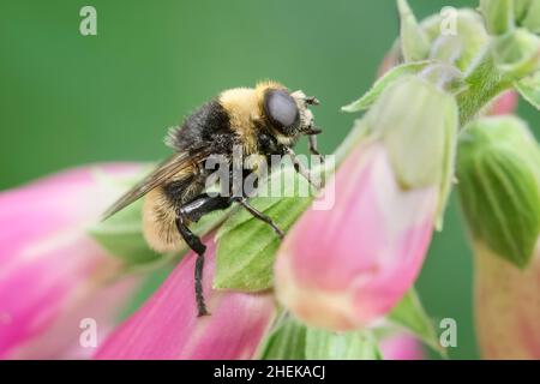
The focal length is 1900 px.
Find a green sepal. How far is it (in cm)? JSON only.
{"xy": [341, 346], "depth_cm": 12.5}
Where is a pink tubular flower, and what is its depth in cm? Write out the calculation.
Location: (373, 213)
Edges: (313, 325), (438, 88)
Size in the image = √((438 - 313)² + (325 - 88)²) = 268 px
True size ≈ 1.5 cm
Distance = focal length · true size / size in the image = 1900 · 1.5 / 268 = 10.6 cm
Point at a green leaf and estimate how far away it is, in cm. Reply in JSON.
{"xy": [256, 239], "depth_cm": 11.9}
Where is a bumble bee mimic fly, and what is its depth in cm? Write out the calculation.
Location: (205, 139)
Edges: (145, 238), (297, 91)
Size in the image = √((297 - 145)² + (238 - 91)²) = 211 px
True size ≈ 1.4 cm
Distance = focal length · true size / size in the image = 1900 · 1.4 / 211 = 12.6 cm
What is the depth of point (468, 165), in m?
0.131
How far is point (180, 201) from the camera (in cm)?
12.6
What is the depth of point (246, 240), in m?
0.119
